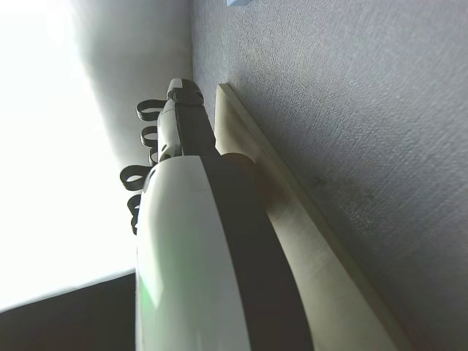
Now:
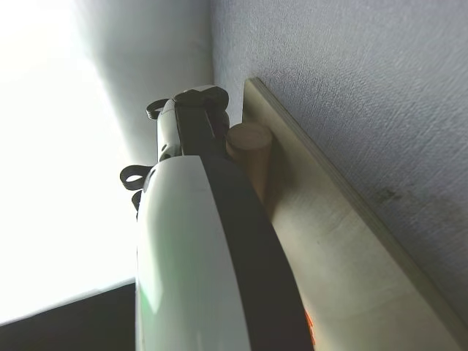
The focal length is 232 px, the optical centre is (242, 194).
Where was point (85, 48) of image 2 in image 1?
[73, 47]
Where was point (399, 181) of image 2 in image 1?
[323, 170]
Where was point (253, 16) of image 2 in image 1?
[224, 31]
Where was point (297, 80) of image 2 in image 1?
[256, 87]
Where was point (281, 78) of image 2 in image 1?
[245, 84]
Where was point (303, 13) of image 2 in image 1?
[258, 33]
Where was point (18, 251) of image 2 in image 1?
out of view
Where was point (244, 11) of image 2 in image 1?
[218, 26]
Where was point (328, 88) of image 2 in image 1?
[277, 95]
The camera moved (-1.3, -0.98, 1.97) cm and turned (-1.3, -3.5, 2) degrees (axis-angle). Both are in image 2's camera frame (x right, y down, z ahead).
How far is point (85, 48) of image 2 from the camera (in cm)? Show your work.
Match in image 1: (73, 47)
Lens distortion: too large to triangulate
Estimated depth: about 17.9 cm
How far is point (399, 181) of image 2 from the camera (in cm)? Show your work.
Match in image 1: (323, 170)
Lens distortion: small
With the camera's turn undone = (323, 170) rotated by (1.3, 3.5, -2) degrees = (339, 161)
Disparity in x = 339 - 399 = -60 px
Pixels from centre = 339 - 242 = 97 px
Depth = (focal length * move right - pixels from centre * move ahead) / disparity = (232 * (-1.3) - 97 * 1.97) / (-60) = (-301.6 - 191.09) / (-60) = -492.69 / (-60) = 8.2 cm
